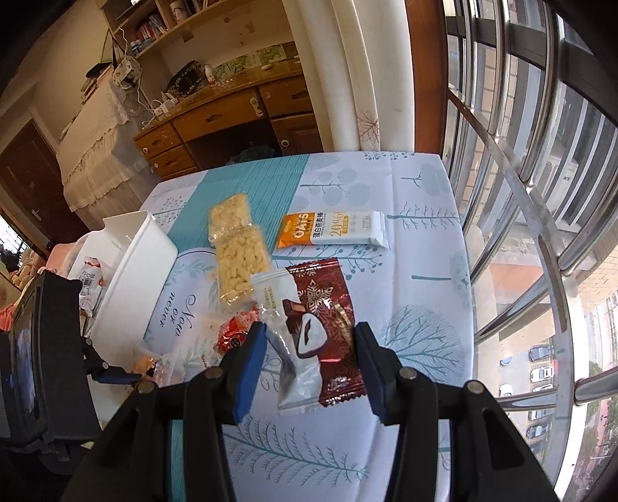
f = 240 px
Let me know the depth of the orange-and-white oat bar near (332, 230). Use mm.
256 mm
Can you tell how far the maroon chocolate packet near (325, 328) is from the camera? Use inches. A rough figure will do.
5 in
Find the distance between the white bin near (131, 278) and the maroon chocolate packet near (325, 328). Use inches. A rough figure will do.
11 in
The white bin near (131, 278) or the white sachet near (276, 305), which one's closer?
The white sachet
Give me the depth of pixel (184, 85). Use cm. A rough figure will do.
94 cm
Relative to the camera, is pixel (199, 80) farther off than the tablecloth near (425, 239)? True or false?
True
